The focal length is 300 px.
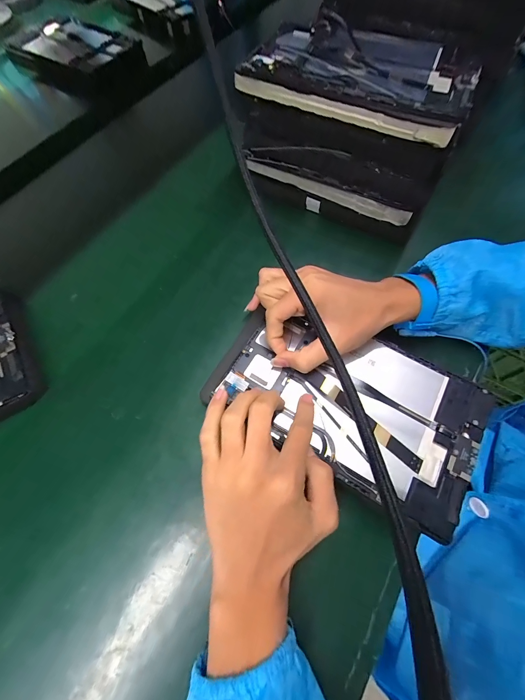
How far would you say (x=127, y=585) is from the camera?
0.261 metres

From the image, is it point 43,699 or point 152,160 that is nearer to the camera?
point 43,699

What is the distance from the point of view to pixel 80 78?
1.838 ft

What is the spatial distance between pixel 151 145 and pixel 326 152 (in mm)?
505

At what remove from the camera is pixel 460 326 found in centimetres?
31.9

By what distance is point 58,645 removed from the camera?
0.805 ft

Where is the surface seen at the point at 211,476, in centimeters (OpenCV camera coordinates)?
(-4.1, 10.0, 23.6)

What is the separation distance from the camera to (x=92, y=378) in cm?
33.1

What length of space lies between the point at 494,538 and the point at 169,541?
0.997ft

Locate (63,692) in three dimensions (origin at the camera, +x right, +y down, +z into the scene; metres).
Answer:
(-0.156, 0.268, 0.236)

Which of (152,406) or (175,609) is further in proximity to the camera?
(152,406)

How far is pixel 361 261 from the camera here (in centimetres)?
47.3

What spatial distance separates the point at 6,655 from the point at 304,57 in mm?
629

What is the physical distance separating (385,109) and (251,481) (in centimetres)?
36.9

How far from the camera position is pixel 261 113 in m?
0.350

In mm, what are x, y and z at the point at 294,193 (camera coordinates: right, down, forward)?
(45, -220, 415)

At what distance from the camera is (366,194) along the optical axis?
36.6 centimetres

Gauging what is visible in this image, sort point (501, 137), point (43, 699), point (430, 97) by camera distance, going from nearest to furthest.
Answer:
point (43, 699), point (430, 97), point (501, 137)

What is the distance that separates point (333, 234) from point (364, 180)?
0.099 meters

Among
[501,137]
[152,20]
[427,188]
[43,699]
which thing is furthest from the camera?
[152,20]

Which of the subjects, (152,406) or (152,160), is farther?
(152,160)

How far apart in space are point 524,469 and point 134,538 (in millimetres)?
373

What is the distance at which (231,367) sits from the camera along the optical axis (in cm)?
31.0
